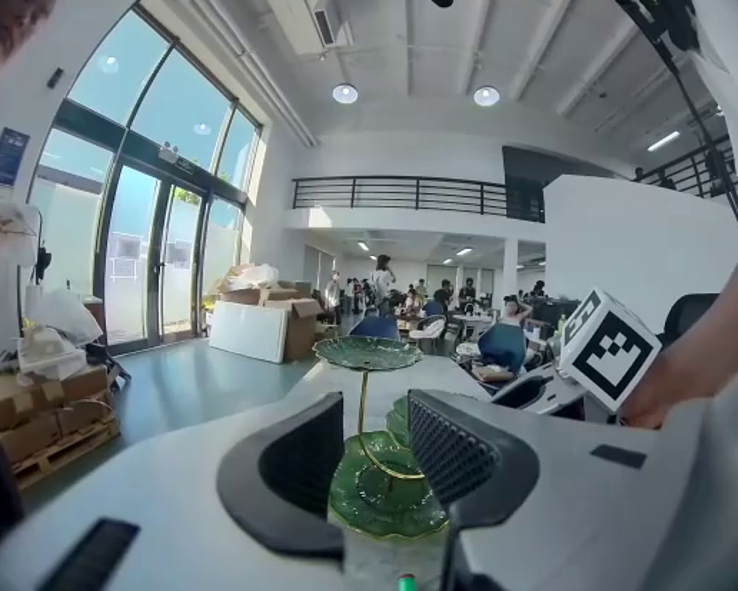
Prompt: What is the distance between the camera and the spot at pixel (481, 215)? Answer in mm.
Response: approx. 3970 mm

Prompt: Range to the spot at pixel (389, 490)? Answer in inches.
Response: approx. 11.1 in

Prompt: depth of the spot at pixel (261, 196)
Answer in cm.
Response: approx. 363.2 cm

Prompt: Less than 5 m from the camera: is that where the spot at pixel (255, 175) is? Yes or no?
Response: yes

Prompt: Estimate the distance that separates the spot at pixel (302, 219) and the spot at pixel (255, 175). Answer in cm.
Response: approx. 134.3 cm

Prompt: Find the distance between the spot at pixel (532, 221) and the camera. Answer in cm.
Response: approx. 398.3 cm

